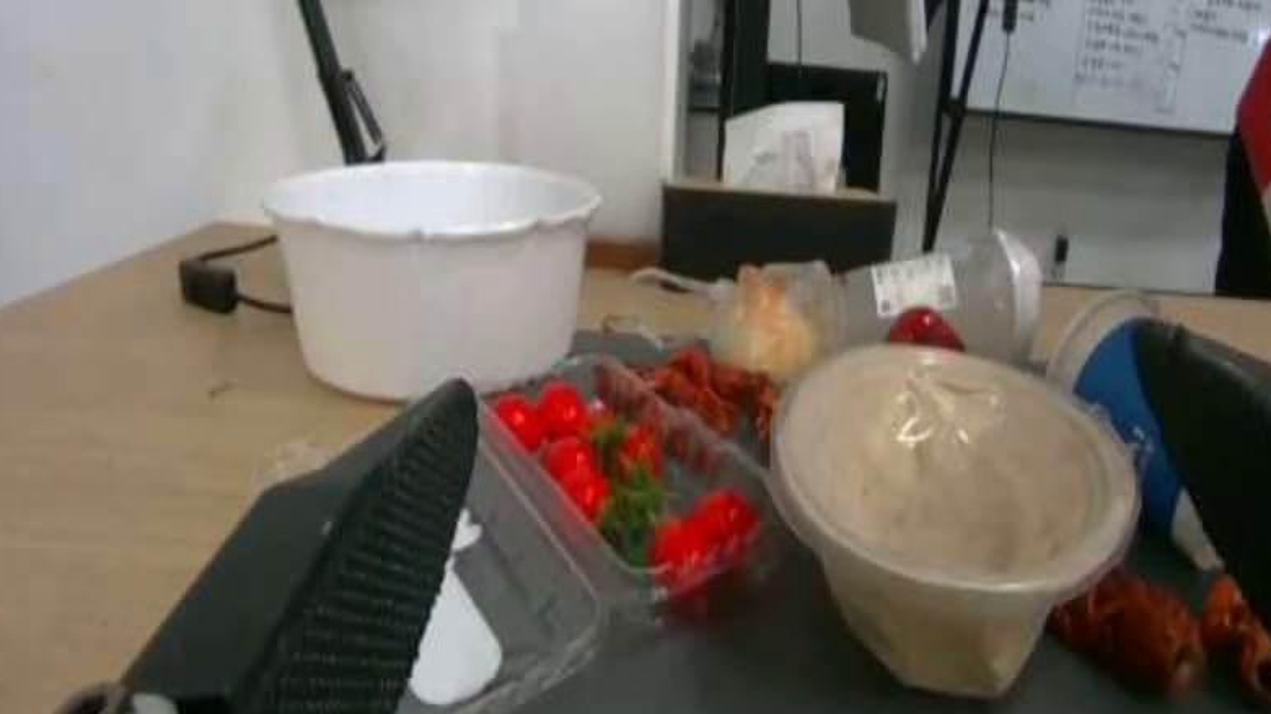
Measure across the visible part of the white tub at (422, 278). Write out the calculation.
Actual size ≈ 18.0 cm
Opposite edges: (291, 292), (583, 261)
Size in pixels = √((583 - 291)² + (292 - 261)²) = 294 px
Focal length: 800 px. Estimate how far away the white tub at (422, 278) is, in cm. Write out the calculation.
Depth = focal length × actual size / size in pixels = 800 × 18.0 / 294 = 49.0 cm
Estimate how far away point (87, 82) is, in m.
0.801
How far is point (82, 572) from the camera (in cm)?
33.0
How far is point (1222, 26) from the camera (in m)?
2.662
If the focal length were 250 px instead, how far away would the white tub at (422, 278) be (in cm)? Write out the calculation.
Depth = focal length × actual size / size in pixels = 250 × 18.0 / 294 = 15.3 cm
